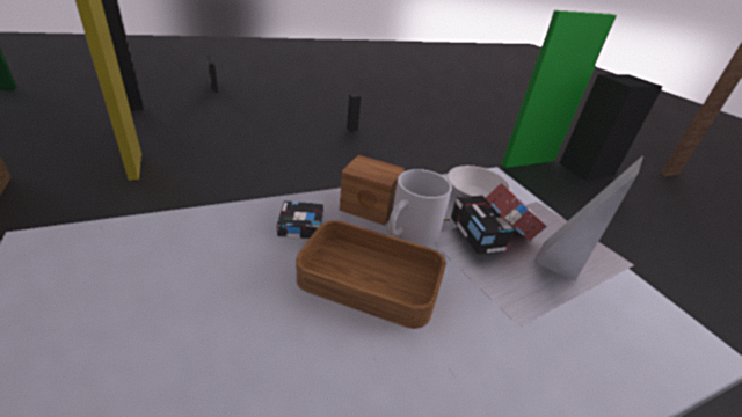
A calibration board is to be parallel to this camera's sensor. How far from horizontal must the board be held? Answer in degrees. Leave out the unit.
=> 55
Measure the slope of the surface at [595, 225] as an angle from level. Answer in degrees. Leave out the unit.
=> 90
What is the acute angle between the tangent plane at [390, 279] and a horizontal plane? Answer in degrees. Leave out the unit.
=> 0
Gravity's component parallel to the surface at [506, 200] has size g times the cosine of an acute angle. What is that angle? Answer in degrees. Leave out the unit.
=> 37
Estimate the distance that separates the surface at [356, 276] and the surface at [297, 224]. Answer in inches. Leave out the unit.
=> 5
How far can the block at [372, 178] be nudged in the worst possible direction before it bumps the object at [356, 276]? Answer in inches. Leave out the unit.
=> 3
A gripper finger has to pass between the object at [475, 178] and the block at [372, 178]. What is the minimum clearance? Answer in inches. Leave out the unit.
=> 4
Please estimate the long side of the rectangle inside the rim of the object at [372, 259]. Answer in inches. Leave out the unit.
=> 8
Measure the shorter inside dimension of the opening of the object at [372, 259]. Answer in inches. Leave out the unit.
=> 5
